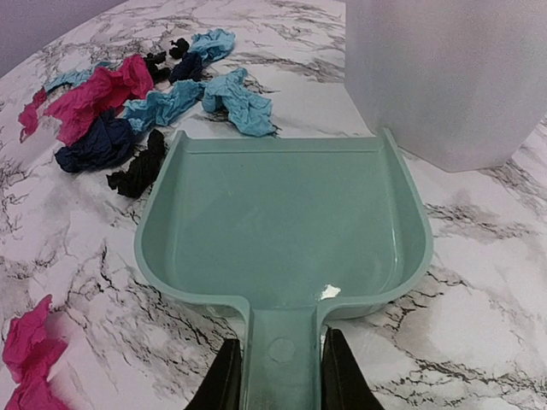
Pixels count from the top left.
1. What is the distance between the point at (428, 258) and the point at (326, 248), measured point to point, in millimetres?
51 mm or so.
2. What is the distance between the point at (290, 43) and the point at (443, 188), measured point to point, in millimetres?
220 mm or so.
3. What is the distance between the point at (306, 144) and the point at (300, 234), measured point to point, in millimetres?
66 mm or so.
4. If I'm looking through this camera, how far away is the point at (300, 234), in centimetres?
The camera is 15.1 cm from the point at (300, 234).
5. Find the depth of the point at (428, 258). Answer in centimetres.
It's roughly 11.6 cm from the lens.
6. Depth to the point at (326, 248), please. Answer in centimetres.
The camera is 14.5 cm from the point at (326, 248).
